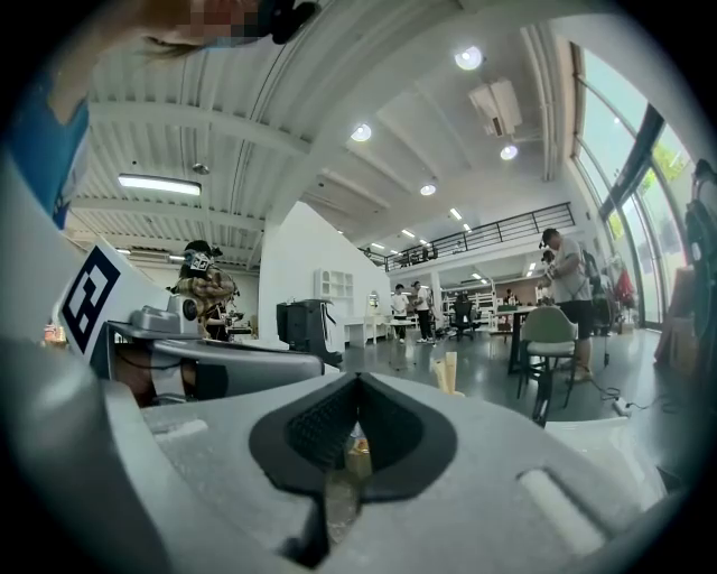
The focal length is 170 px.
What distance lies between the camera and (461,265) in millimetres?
5546

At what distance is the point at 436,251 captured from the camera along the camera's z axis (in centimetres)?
656.8

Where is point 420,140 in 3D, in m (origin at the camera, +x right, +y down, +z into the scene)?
(1.959, -4.780, 4.245)

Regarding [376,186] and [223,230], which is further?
[376,186]

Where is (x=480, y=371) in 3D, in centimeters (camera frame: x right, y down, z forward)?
(154.4, 107.4, 177.2)

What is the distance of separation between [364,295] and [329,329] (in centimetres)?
246.8

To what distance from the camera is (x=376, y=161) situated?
17.235ft

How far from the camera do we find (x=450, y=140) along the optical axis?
4.045 meters

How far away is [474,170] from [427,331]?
635.3 centimetres

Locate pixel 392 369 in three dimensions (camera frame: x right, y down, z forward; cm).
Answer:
(47.8, 119.3, 231.6)

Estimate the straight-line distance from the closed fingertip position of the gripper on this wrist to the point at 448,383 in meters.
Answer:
0.517

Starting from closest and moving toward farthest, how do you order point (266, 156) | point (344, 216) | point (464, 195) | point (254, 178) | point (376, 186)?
1. point (266, 156)
2. point (254, 178)
3. point (464, 195)
4. point (376, 186)
5. point (344, 216)

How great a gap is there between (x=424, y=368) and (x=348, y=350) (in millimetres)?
1912

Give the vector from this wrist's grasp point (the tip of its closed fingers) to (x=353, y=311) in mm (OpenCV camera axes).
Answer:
(-167, 545, 4273)

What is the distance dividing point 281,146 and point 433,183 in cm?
698.0

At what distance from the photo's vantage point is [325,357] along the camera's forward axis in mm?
2360

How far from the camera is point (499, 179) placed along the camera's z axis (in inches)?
174.18

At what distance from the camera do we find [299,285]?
3492 millimetres

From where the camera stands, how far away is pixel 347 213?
8288mm

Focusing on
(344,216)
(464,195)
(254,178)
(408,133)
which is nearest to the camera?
(254,178)

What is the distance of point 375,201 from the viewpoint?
7.232 metres

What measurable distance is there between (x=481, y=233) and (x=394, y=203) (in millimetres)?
4292

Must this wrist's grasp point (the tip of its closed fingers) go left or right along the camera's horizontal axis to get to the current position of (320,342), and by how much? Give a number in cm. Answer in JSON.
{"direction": "left", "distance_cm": 56.2}

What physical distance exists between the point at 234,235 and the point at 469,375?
196.56 inches

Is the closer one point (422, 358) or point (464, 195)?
point (422, 358)

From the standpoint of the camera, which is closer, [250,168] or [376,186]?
[250,168]

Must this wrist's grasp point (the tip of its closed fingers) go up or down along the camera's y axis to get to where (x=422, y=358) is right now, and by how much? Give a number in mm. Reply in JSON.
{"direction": "down", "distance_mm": 1188}
